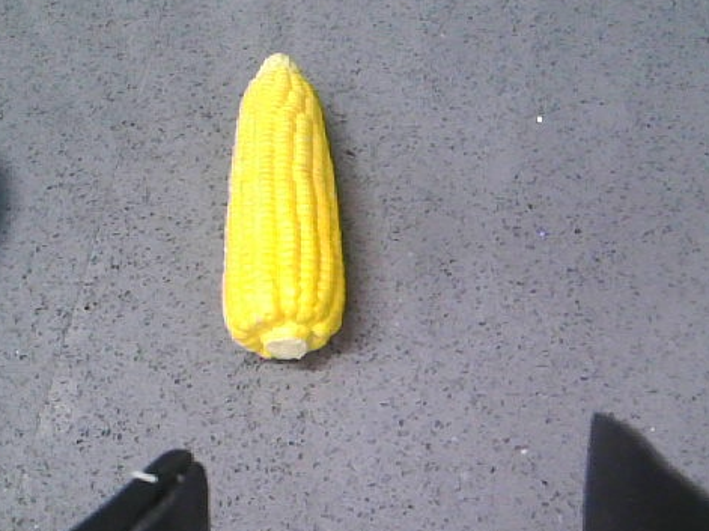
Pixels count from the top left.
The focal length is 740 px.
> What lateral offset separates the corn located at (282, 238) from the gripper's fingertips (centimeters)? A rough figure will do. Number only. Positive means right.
-5
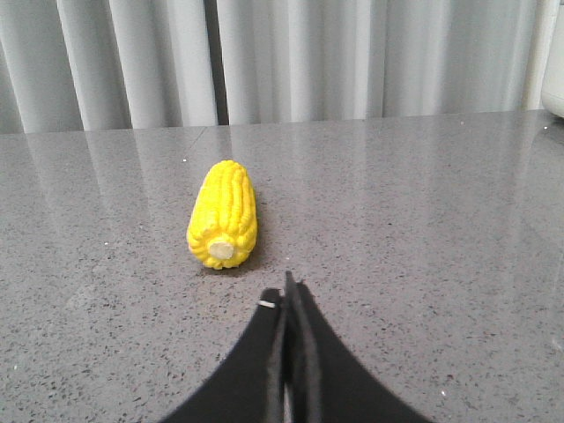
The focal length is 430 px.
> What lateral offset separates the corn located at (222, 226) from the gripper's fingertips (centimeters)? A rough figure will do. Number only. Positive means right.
-4
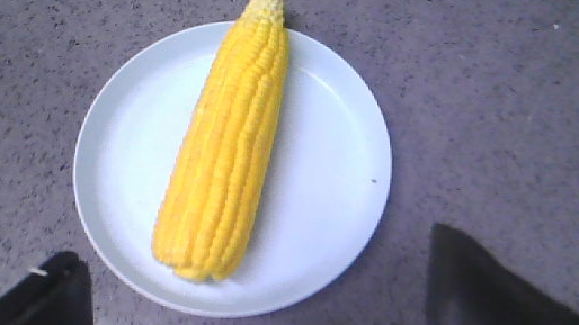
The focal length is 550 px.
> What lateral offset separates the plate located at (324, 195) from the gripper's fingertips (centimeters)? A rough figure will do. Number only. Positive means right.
4
